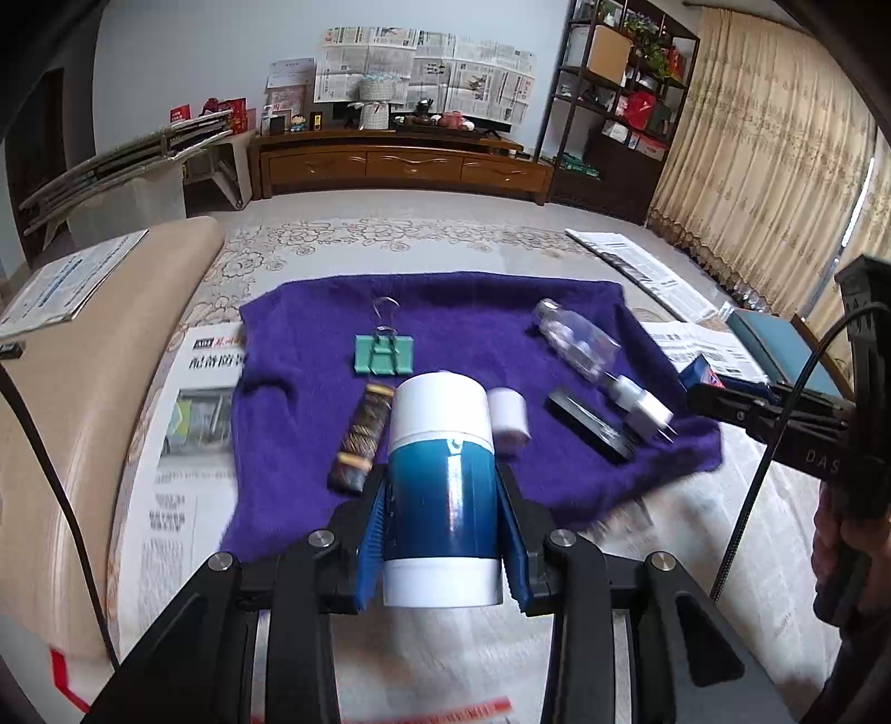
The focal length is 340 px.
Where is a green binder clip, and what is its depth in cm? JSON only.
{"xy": [382, 353], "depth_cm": 24.3}
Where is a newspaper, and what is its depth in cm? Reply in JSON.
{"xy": [620, 252], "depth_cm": 52.6}
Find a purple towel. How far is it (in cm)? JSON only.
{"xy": [298, 393], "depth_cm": 21.8}
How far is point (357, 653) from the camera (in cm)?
12.9
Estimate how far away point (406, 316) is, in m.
0.290
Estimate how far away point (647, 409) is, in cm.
22.9
